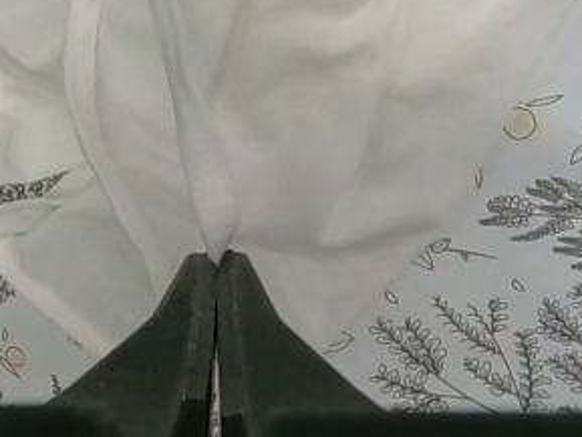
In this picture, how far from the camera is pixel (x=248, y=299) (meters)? 0.118 meters.
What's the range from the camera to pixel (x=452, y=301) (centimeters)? 24.8 centimeters.
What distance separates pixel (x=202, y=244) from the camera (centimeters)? 24.7 centimeters.
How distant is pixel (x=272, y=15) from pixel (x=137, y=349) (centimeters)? 14.4 centimeters.
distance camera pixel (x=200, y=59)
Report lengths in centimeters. 22.2 centimeters.
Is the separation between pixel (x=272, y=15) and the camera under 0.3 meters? Yes.
